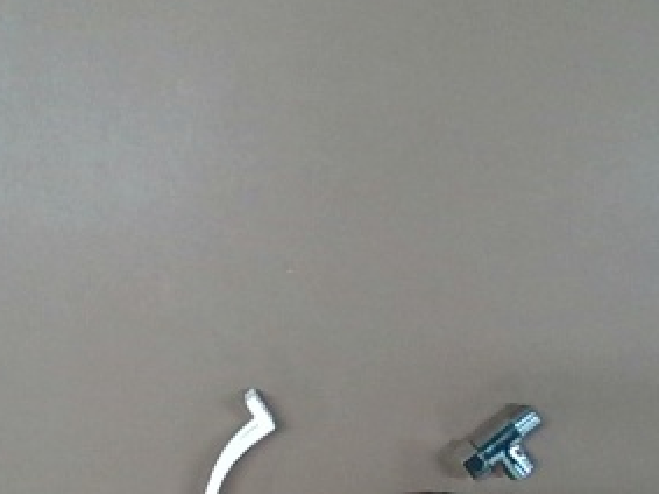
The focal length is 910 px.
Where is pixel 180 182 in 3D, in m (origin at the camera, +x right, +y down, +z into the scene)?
(-0.099, -0.041, 0.602)

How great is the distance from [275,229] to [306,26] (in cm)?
13.0

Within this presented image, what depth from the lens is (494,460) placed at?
1.932 feet

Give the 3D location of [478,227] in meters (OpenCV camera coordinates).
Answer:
(0.097, -0.011, 0.606)

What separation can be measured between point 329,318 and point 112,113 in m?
0.196

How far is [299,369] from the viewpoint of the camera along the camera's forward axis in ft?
1.981

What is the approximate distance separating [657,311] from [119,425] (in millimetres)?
368

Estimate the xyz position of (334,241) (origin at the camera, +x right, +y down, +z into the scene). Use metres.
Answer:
(0.002, -0.003, 0.604)

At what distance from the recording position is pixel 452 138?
60.6 cm

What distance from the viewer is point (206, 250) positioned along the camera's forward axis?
602mm

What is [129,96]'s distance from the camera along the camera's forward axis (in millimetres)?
601

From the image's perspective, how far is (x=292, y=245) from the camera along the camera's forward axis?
604 millimetres

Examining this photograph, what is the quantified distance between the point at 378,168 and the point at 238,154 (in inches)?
3.61

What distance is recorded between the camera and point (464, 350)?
23.86 inches

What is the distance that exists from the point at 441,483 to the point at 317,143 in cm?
24.2

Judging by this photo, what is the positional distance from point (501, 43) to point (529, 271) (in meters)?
0.147

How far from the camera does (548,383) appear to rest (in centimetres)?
60.7

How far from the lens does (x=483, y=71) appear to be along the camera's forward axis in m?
0.606
